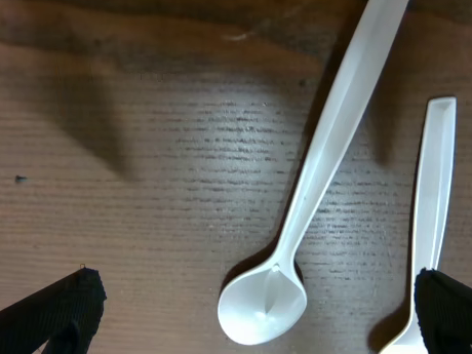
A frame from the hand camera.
Q1. Which side of the spoon seen at (x=263, y=303) is the inner side, facing the white plastic utensil seen at (x=438, y=140), in the image, right or left?
A1. Right

Q2. To swap the spoon seen at (x=263, y=303) and the white plastic utensil seen at (x=438, y=140), which way should someone at the camera slide the spoon seen at (x=263, y=303), right or left?
A2. Right

